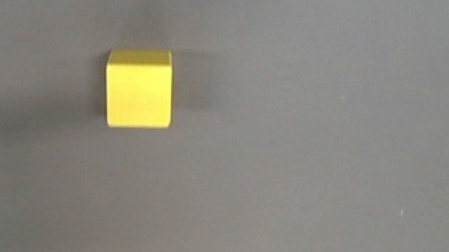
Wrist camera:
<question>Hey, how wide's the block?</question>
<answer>52 millimetres or so.</answer>
